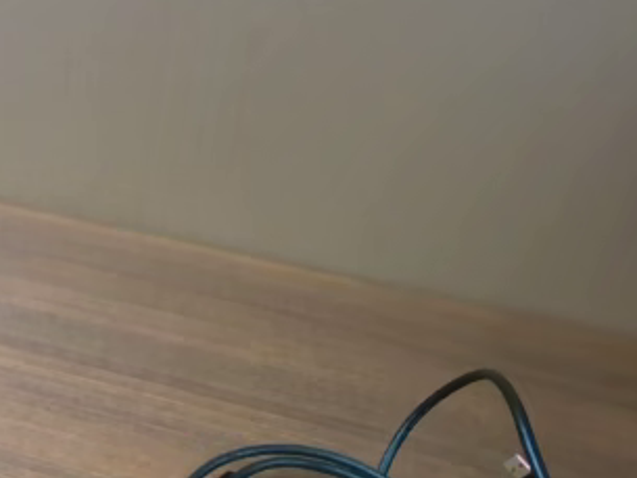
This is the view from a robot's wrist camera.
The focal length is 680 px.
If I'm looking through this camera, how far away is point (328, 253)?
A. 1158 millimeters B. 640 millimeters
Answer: B
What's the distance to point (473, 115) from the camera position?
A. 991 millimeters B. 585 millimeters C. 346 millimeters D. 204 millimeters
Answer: B
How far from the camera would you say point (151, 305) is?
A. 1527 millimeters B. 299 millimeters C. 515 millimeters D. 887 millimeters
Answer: C
